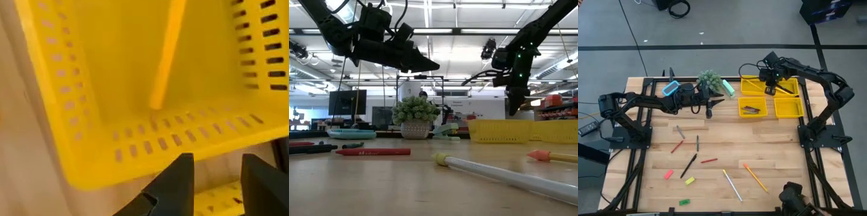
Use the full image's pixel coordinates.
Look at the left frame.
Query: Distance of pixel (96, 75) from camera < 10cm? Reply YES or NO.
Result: NO
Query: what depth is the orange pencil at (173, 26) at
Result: Looks like 17.8cm.
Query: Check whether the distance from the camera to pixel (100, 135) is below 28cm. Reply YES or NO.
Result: YES
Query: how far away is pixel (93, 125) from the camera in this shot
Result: 16.7cm.
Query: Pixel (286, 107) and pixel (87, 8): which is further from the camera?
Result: I'd go with pixel (87, 8).
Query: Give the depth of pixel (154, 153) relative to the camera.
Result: About 14.0cm from the camera.
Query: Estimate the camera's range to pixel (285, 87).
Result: 14.6cm from the camera.
